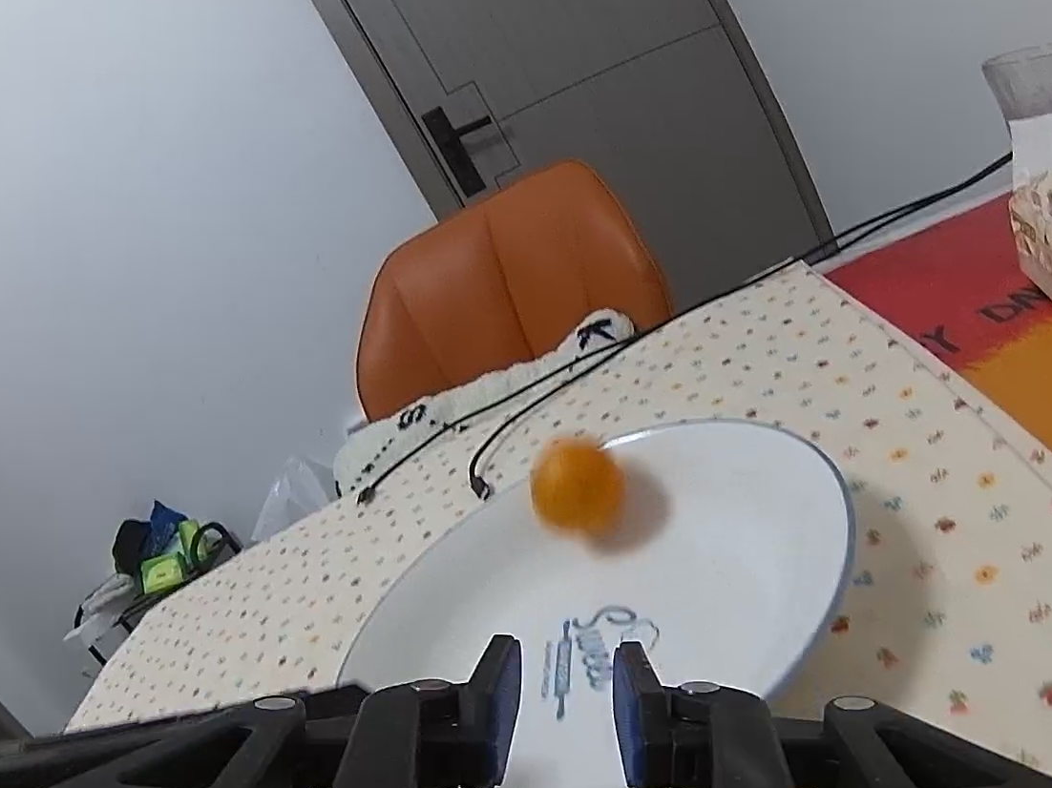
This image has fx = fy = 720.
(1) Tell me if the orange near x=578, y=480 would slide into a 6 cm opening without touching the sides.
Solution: Yep.
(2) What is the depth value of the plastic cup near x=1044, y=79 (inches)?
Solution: 11.3
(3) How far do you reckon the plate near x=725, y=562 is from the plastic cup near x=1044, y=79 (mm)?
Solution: 337
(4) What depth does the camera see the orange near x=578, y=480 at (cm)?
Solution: 30.3
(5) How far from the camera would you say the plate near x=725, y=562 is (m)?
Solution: 0.265
